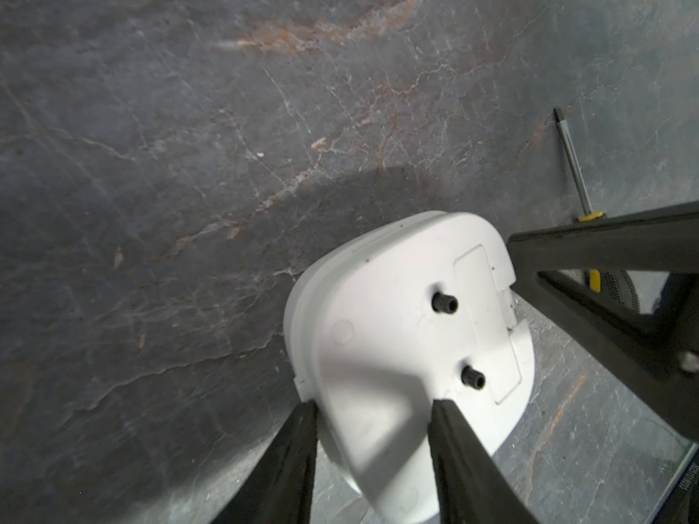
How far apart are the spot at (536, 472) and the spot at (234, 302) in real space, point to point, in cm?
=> I'd say 21.0 cm.
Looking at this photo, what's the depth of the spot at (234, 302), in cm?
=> Depth: 10.8 cm.
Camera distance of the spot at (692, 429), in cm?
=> Roughly 9.0 cm.
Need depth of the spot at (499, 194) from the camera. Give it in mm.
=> Close to 166 mm.
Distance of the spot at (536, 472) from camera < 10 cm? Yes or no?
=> No
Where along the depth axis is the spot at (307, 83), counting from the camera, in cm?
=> Its depth is about 11.8 cm.
